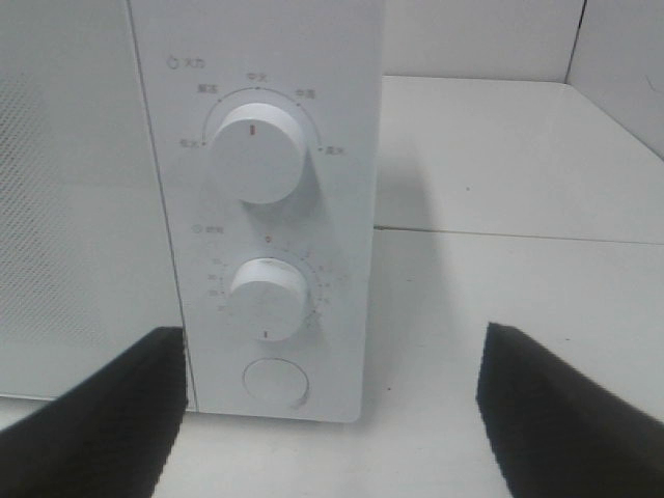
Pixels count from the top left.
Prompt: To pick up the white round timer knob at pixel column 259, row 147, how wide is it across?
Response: Around 3.5 centimetres across.

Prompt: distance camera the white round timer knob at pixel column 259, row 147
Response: 19.9 centimetres from the camera.

